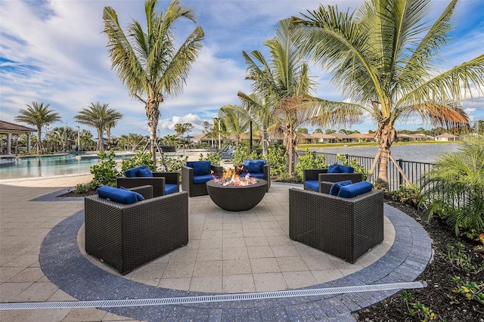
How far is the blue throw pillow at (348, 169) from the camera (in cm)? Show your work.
Edge pixels: (340, 168), (354, 169)
Real span ≈ 31.2 cm
Apparent span = sqrt((354 - 340)^2 + (169 - 168)^2) = 14 px
Focal length ≈ 230 px
Depth = focal length * real span / apparent span = 230 * 31.2 / 14 = 512.6 cm
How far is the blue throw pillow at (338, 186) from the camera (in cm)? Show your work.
Edge pixels: (331, 195), (348, 180)
Real span ≈ 28.1 cm
Apparent span = sqrt((348 - 331)^2 + (195 - 180)^2) = 23 px
Depth = focal length * real span / apparent span = 230 * 28.1 / 23 = 281.0 cm
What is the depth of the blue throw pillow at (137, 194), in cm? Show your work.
Edge pixels: (121, 186), (142, 200)
Real span ≈ 27.8 cm
Apparent span = sqrt((142 - 121)^2 + (200 - 186)^2) = 25 px
Depth = focal length * real span / apparent span = 230 * 27.8 / 25 = 255.8 cm
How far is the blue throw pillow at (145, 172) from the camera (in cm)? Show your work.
Edge pixels: (136, 172), (152, 172)
Real span ≈ 32.1 cm
Apparent span = 152 - 136 = 16 px
Depth = focal length * real span / apparent span = 230 * 32.1 / 16 = 461.4 cm
